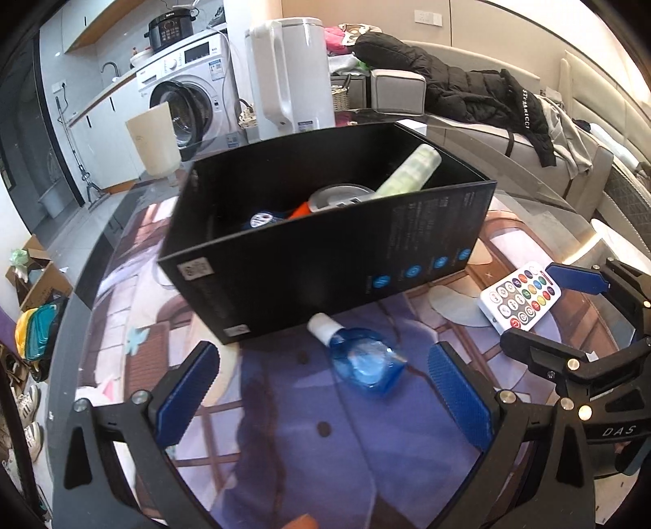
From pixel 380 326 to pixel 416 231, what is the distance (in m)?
0.058

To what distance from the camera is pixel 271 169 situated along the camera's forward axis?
0.608 ft

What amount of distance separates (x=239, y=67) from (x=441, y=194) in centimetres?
123.8

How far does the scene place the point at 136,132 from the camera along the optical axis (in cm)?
27.4

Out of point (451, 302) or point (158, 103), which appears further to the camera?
point (158, 103)

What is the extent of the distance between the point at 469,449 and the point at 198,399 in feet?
0.423

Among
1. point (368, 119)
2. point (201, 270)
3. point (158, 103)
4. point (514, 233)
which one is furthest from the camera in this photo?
point (158, 103)

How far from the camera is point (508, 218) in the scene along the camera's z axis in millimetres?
202

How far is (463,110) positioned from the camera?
2.334 ft

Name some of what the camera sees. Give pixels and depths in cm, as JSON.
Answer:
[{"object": "black jacket", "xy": [467, 97], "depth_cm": 70.7}, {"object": "white kettle", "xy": [293, 73], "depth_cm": 29.3}, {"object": "pale green bottle", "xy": [411, 171], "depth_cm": 13.3}, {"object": "white cap", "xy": [325, 329], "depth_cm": 12.8}, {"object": "black open box", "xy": [325, 260], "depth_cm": 11.3}, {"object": "cream bin", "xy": [152, 140], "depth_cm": 29.9}]

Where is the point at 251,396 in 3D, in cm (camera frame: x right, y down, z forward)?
(-3.9, 6.7, 11.7)

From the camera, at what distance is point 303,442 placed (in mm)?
100

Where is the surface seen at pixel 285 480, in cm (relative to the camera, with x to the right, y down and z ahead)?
(-1.9, 9.9, 8.6)

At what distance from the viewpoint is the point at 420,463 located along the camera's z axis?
86 millimetres

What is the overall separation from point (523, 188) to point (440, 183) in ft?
0.742

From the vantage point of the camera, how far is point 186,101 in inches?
32.79

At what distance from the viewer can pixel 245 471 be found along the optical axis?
89 mm

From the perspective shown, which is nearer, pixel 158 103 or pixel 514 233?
pixel 514 233
